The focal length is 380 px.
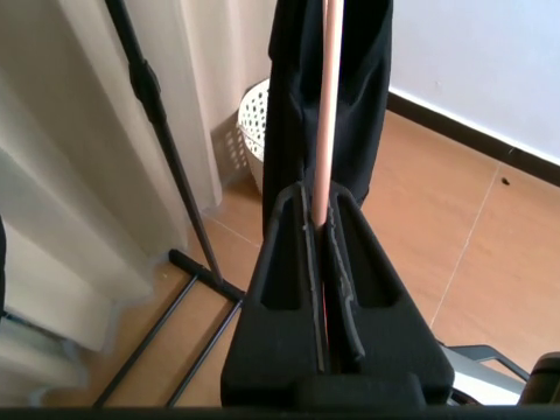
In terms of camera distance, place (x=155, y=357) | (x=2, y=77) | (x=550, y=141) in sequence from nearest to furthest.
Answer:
1. (x=2, y=77)
2. (x=155, y=357)
3. (x=550, y=141)

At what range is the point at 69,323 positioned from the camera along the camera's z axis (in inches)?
35.94

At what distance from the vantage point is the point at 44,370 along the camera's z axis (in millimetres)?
904

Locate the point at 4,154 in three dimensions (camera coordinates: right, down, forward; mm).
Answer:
(-410, -83, 568)

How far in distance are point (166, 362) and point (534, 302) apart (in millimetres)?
1147

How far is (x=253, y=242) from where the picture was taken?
130.9 cm

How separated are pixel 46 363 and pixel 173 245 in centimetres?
45.8

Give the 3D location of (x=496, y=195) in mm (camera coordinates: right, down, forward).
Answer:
(802, -54, 1401)

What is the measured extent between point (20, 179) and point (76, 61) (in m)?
0.21

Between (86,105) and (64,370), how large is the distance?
27.42 inches

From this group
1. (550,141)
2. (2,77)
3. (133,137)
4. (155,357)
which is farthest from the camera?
(550,141)

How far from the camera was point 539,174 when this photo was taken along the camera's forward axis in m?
1.42

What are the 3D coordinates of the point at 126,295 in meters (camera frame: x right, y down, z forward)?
(-0.451, 0.253, 1.126)

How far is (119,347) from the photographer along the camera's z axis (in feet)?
3.71

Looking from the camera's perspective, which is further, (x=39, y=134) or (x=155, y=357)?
(x=155, y=357)

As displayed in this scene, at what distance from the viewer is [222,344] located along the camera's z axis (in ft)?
3.69

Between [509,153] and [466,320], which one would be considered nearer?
[466,320]

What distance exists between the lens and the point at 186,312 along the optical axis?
1.18m

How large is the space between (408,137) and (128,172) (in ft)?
3.71

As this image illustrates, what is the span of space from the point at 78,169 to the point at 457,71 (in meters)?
1.25

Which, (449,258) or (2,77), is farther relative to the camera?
(449,258)

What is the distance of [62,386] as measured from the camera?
1.03m

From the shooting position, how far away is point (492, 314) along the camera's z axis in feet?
3.84
